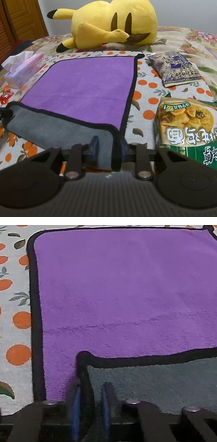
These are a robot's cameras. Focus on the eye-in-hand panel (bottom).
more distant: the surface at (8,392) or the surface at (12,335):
the surface at (12,335)
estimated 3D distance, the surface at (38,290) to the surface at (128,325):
9.6 centimeters
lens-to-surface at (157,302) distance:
26.7 centimeters
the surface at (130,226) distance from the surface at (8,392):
31.3 centimeters
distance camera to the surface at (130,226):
39.6 centimeters
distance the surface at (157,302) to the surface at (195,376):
9.9 centimeters
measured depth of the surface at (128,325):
23.9 centimeters
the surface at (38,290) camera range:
26.1 centimeters
